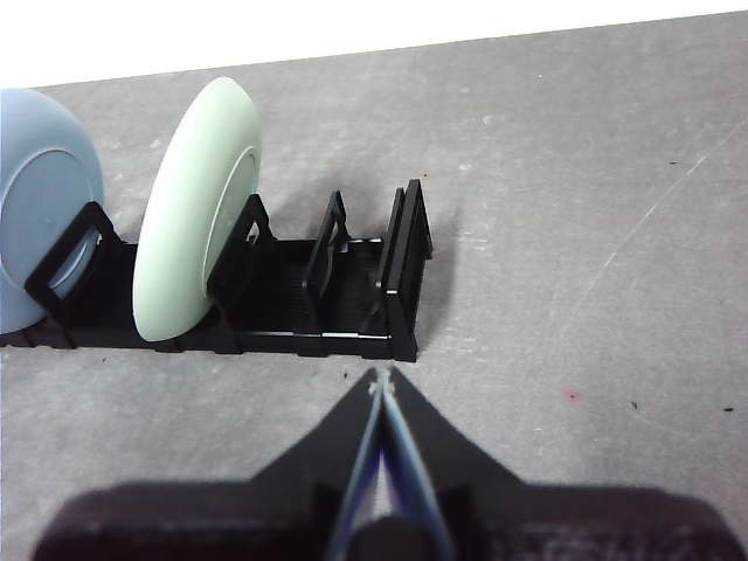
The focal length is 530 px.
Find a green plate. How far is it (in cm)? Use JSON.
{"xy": [196, 205], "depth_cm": 31.1}
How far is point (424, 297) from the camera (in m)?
0.43
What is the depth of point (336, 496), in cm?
7.1
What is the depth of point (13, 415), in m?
0.42
